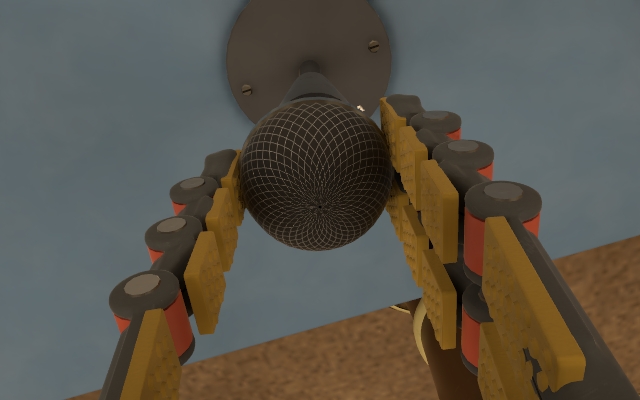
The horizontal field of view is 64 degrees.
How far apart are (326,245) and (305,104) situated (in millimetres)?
46

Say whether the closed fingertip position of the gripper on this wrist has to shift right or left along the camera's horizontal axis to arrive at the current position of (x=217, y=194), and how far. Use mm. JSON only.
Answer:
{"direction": "left", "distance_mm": 29}

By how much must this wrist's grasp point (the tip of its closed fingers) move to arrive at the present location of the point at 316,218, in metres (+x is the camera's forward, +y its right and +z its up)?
(-0.016, 0.000, -0.010)

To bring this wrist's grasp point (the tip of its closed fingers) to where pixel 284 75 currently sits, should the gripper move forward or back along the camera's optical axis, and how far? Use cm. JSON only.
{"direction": "forward", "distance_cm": 15.9}

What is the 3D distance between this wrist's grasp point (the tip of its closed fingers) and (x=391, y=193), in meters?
0.028

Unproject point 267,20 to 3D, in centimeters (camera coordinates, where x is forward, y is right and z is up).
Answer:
(31.8, -3.3, 11.2)

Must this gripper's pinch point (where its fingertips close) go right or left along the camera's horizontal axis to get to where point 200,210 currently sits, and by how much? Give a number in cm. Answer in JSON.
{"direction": "left", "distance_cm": 3.2}

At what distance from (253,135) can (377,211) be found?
47 millimetres

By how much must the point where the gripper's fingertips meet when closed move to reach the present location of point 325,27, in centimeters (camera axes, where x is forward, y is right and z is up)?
(14.9, 0.5, 10.4)

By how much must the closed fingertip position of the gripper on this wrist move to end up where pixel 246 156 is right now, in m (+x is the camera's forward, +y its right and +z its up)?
(-0.006, -0.022, 0.010)

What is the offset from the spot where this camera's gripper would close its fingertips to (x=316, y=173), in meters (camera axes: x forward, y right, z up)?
(-0.020, 0.000, 0.003)

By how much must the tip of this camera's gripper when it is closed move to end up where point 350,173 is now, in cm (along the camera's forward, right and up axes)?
(-1.8, 1.0, 0.4)

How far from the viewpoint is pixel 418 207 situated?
13.8 centimetres

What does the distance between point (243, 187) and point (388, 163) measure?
0.048 meters

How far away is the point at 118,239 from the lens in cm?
39.8

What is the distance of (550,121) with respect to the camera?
36.8cm

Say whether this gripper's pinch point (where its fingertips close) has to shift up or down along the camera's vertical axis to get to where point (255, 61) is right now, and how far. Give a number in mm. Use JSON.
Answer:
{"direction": "up", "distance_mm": 85}

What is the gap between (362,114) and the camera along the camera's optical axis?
6.49 inches

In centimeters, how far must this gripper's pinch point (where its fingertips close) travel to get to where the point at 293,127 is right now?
2.4

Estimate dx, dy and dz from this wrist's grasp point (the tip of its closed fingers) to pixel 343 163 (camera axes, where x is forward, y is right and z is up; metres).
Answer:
(-0.018, 0.008, 0.007)
